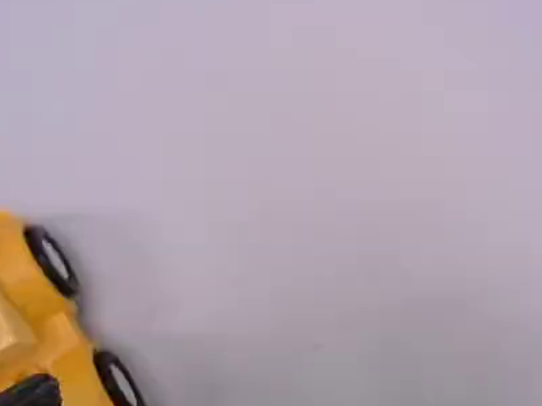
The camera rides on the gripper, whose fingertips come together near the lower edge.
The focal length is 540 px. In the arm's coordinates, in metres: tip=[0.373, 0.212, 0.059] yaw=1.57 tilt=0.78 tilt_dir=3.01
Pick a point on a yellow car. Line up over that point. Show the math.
Yellow car: pixel (10, 351)
Going straight down, the gripper lands at: (286, 392)
Error right in the image: about -0.082 m
Error up in the image: about 0.012 m
Image right, in the arm's axes = (cos(yaw), sin(yaw)) = (cos(1.57), sin(1.57)) = (0.001, 1.000)
Image up, in the arm's axes = (-sin(yaw), cos(yaw)) = (-1.000, 0.001)
Move = error right * image right + error up * image up = -0.082 * (0.001, 1.000) + 0.012 * (-1.000, 0.001) = (-0.012, -0.082) m
Goal = tip + move = (0.373, 0.212) + (-0.012, -0.082) = (0.361, 0.130) m
Distance to move = sqrt((-0.012)^2 + (-0.082)^2) = 0.083 m
Lined up already (within 0.02 m)? 0.083 >= 0.02, so no
